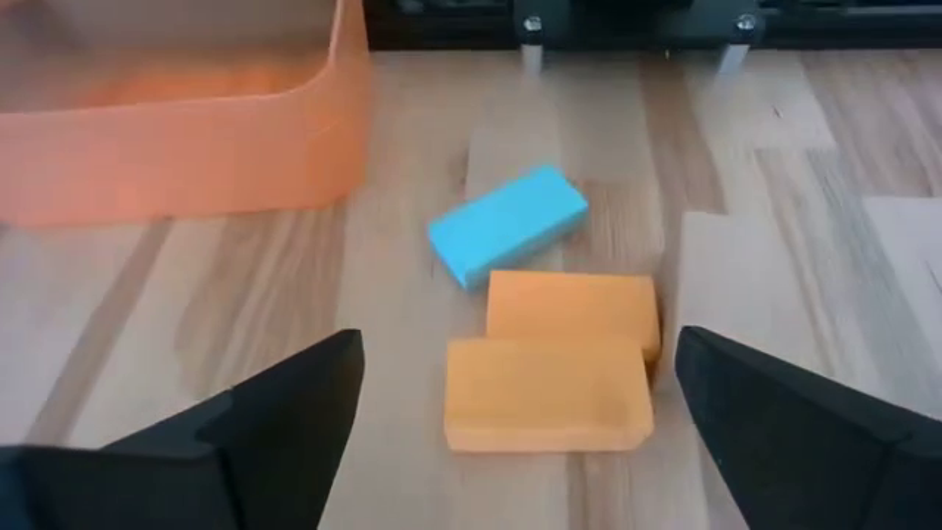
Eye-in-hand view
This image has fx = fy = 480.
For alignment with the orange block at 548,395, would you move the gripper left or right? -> right
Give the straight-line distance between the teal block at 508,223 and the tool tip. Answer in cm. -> 9.4
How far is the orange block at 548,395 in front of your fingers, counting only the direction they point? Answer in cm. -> 2.7
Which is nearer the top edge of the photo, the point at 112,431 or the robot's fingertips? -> the robot's fingertips
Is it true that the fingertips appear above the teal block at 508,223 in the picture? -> no
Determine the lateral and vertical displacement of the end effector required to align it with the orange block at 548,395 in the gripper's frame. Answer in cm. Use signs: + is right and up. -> 1.2, -3.2
